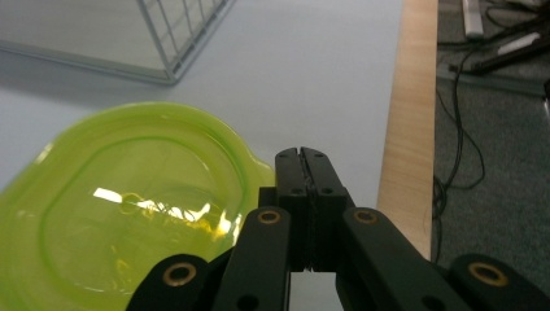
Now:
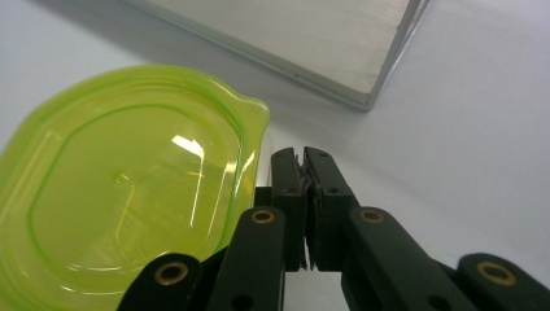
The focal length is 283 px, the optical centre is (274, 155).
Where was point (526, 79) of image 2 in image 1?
[293, 41]
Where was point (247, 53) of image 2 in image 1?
[75, 61]
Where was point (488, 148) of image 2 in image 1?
[264, 91]
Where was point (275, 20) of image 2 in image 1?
[97, 32]
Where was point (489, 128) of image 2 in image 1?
[266, 78]
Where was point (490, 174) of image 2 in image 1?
[264, 108]
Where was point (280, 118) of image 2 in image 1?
[104, 104]
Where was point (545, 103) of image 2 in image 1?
[305, 54]
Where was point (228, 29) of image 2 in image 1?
[55, 45]
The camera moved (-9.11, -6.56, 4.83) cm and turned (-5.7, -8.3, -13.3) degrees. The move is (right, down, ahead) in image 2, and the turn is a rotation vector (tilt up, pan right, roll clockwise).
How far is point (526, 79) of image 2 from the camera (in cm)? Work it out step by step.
Same point in image 1: (293, 41)
Lens distortion: small
Corrected for the turn = (293, 41) rotated by (5.7, 8.3, 13.3) degrees = (368, 16)
Disparity in x = 368 - 526 = -158 px
Pixels from centre = 368 - 274 = 94 px
Depth = (focal length * move right - pixels from centre * move ahead) / disparity = (283 * (-9.11) - 94 * 4.83) / (-158) = (-2578.13 - 454.02) / (-158) = -3032.15 / (-158) = 19.2 cm
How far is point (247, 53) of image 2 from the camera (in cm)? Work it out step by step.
Same point in image 1: (75, 61)
Lens distortion: small
Corrected for the turn = (75, 61) rotated by (5.7, 8.3, 13.3) degrees = (152, 0)
Disparity in x = 152 - 247 = -95 px
Pixels from centre = 152 - 274 = -122 px
Depth = (focal length * move right - pixels from centre * move ahead) / disparity = (283 * (-9.11) - (-122) * 4.83) / (-95) = (-2578.13 - (-589.26)) / (-95) = -1988.87 / (-95) = 20.9 cm
